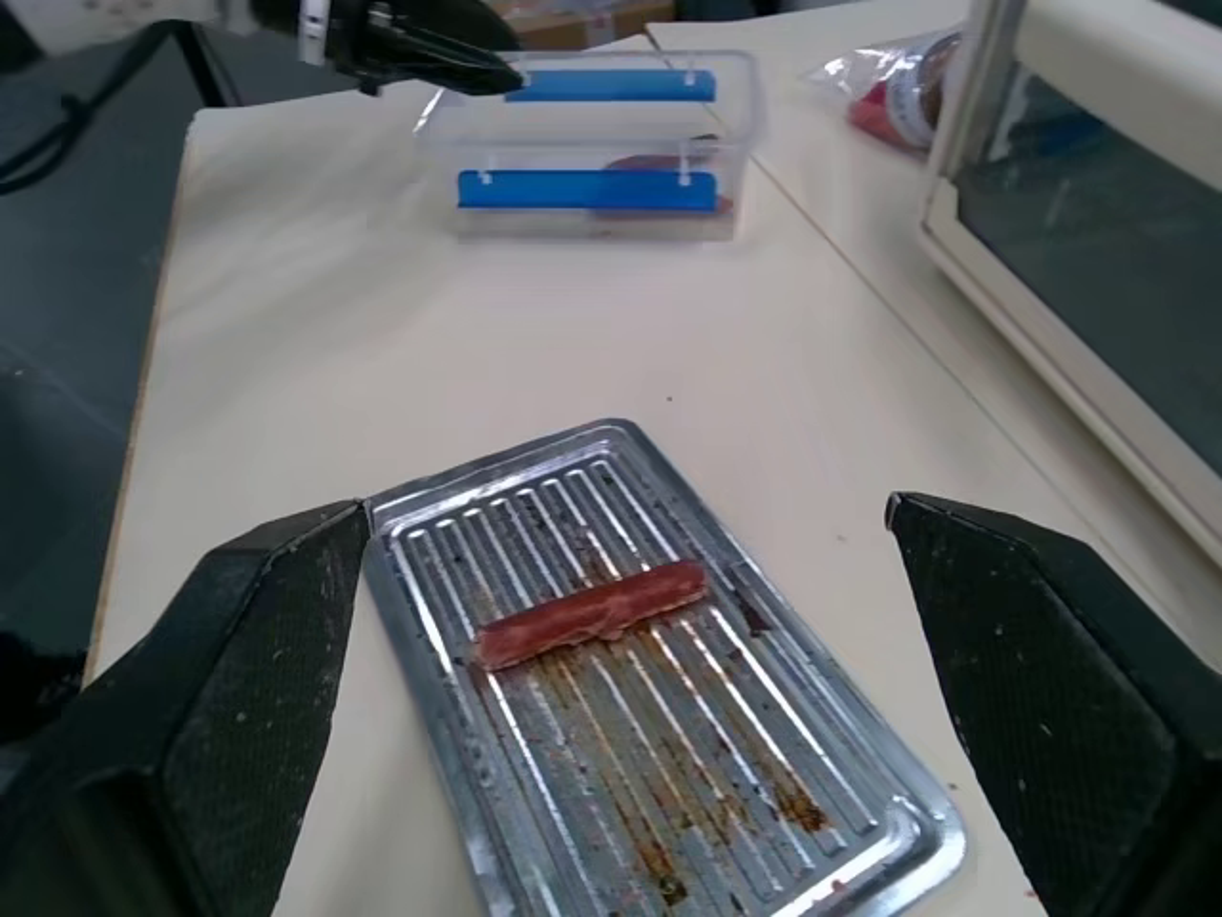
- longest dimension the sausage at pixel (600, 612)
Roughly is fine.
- Roughly 9 centimetres.
